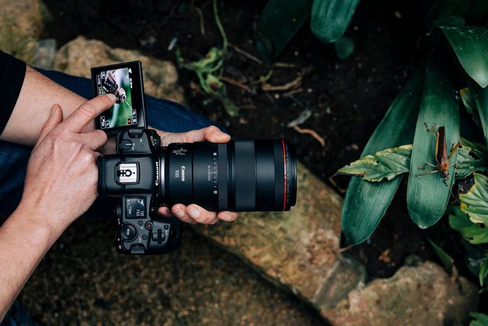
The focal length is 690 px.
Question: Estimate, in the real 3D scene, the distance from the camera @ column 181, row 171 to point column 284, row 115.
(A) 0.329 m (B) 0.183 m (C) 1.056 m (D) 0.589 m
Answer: A

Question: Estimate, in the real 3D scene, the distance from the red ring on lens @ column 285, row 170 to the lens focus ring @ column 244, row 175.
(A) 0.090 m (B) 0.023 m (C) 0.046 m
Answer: C

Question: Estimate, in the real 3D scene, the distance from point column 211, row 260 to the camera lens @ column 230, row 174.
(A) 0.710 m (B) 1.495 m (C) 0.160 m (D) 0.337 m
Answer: D

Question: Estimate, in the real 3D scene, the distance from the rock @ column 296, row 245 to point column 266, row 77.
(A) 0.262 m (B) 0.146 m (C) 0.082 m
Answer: A

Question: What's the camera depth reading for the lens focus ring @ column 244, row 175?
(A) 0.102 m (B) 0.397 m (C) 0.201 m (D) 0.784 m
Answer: D

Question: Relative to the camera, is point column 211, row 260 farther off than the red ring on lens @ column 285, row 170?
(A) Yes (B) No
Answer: A

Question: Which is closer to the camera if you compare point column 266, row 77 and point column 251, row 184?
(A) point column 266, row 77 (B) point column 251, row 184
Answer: B

